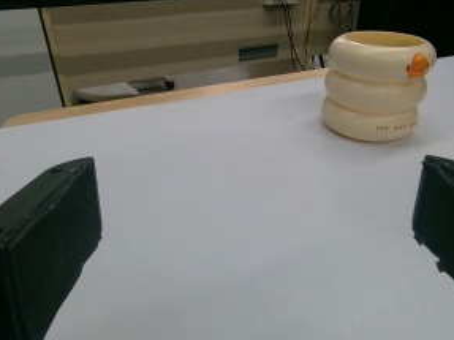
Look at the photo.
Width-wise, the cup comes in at 10.1 cm.
